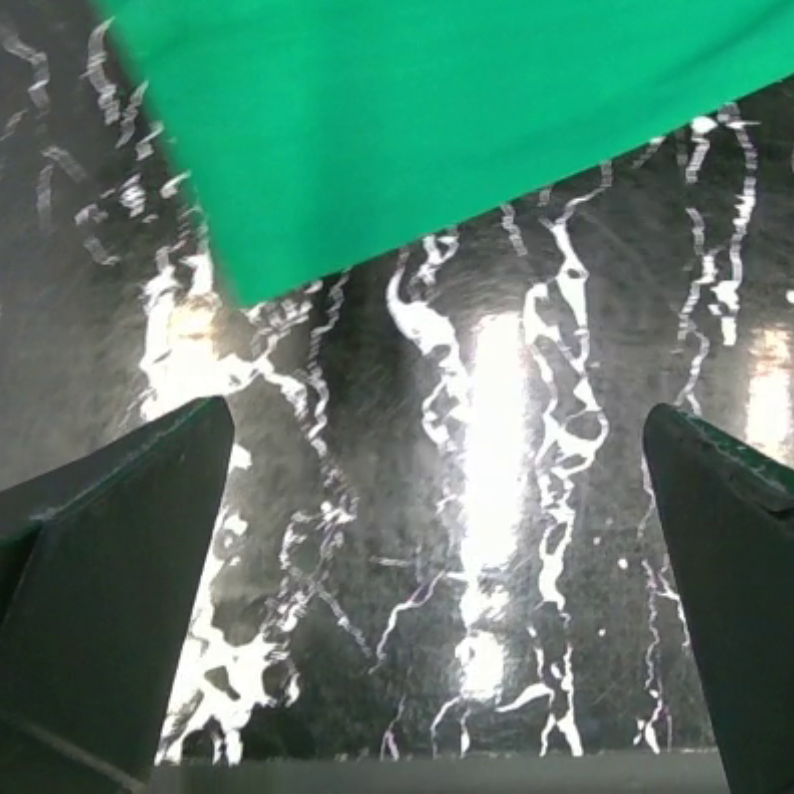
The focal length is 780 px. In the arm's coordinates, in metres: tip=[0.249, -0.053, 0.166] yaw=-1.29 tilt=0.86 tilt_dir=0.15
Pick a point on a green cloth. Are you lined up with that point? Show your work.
Green cloth: at (389, 31)
Where the gripper would land, going straight down: (383, 364)
Gap right in the image ~ 0.001 m
Gap up in the image ~ 0.128 m
Image right, in the arm's axes = (cos(yaw), sin(yaw)) = (cos(-1.29), sin(-1.29)) = (0.277, -0.961)
Image up, in the arm's axes = (-sin(yaw), cos(yaw)) = (0.961, 0.277)
Move = gap right * image right + gap up * image up = 0.001 * (0.277, -0.961) + 0.128 * (0.961, 0.277) = (0.123, 0.034) m
Goal = tip + move = (0.249, -0.053) + (0.123, 0.034) = (0.372, -0.019) m
Length of the move = sqrt(0.123**2 + 0.034**2) = 0.128 m
Lined up (within 0.02 m)? 0.128 >= 0.02, so no
